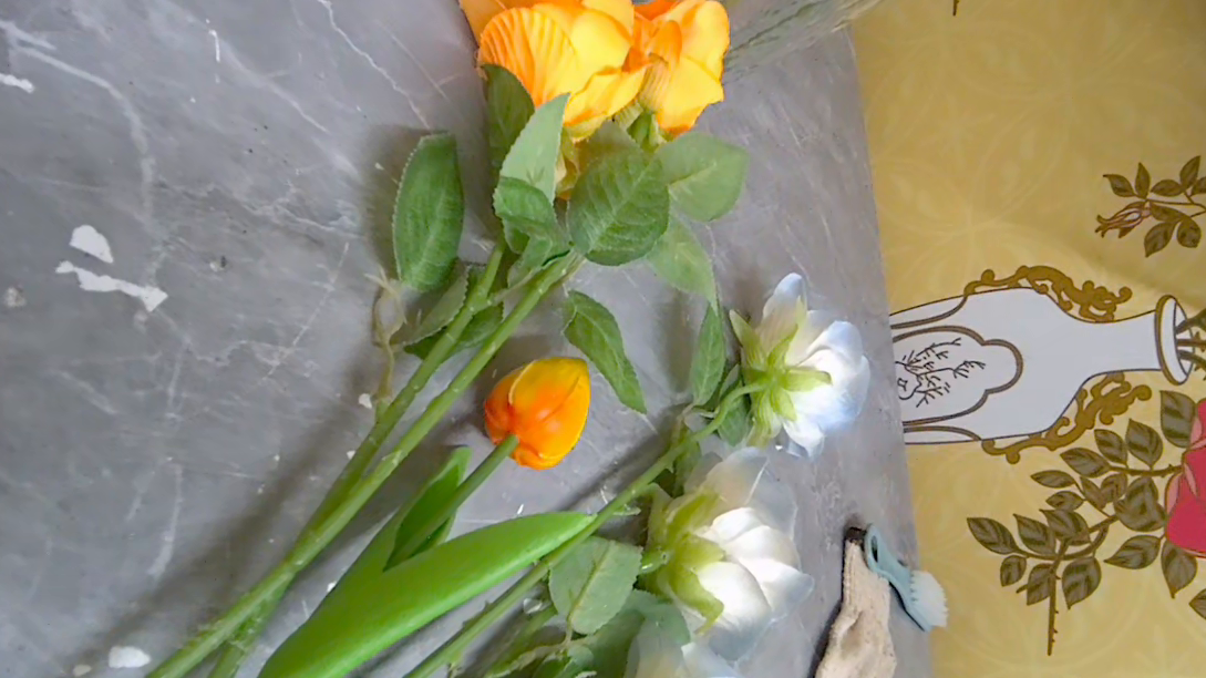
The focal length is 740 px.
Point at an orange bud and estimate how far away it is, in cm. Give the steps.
Location: (540, 400)
Endpoints: (516, 437), (584, 362)
Apparent span = √((584 - 516)² + (437 - 362)²) = 101 px
Physical span ≈ 3.7 cm
Depth = focal length · physical span / apparent span = 740 · 3.7 / 101 = 27.1 cm
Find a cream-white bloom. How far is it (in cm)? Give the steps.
Location: (806, 368)
Endpoints: (744, 374), (862, 352)
Apparent span = √((862 - 744)² + (374 - 352)²) = 120 px
Physical span ≈ 6.6 cm
Depth = focal length · physical span / apparent span = 740 · 6.6 / 120 = 40.7 cm
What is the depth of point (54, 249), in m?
0.178
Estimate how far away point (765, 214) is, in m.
0.492
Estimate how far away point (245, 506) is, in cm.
20.5
